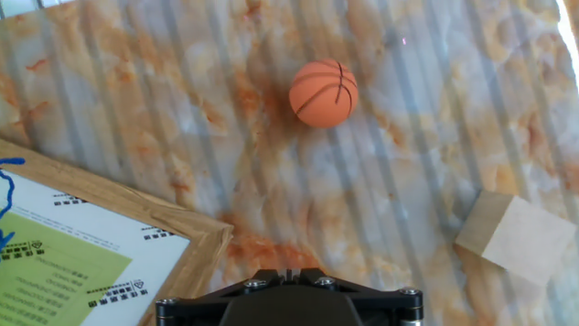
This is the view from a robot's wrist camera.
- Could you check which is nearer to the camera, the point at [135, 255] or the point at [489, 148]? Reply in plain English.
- The point at [135, 255], by the look of it.
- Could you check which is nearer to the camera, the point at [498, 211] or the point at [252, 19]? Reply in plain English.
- The point at [498, 211], by the look of it.
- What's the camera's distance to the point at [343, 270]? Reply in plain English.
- That's 0.395 metres.
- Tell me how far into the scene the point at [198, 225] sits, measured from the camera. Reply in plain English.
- Its depth is about 0.379 metres.
